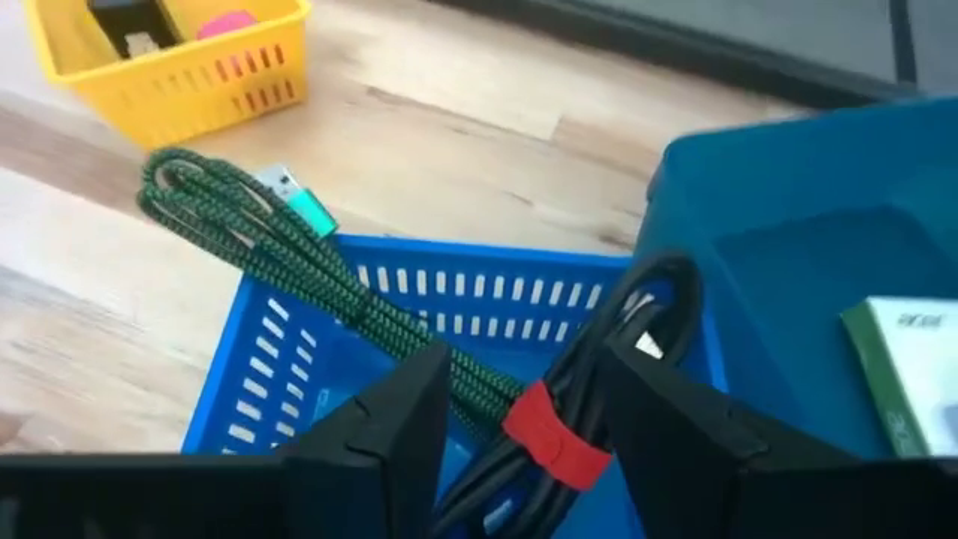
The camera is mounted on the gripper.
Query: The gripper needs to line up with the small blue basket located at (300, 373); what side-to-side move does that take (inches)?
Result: Should be 3.1 inches to the left.
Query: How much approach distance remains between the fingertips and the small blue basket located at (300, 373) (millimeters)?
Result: 63 millimeters more.
